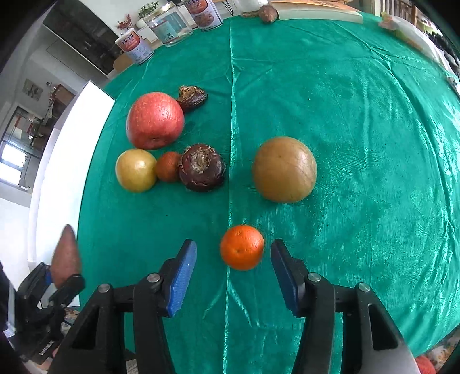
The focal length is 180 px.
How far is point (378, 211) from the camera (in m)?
0.108
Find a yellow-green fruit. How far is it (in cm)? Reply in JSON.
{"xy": [134, 167], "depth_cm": 15.6}
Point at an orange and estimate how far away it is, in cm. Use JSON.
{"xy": [241, 244], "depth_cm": 11.7}
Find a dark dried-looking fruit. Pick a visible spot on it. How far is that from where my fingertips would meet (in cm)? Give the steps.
Where the fingertips would meet: pixel (234, 246), depth ≈ 12.9 cm
Dark dried-looking fruit: pixel (201, 167), depth ≈ 14.8 cm
Ahead = object depth − fingertip depth = 14.8 − 12.9 = 1.9 cm
Right of the fingertips ≈ -2.7 cm
Down from the fingertips ≈ -6.3 cm
Distance = √(ahead² + right² + down²) = √(1.9² + (-2.7)² + (-6.3)²) = 7.1 cm
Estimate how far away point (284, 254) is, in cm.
9.3
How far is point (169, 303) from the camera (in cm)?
6.2
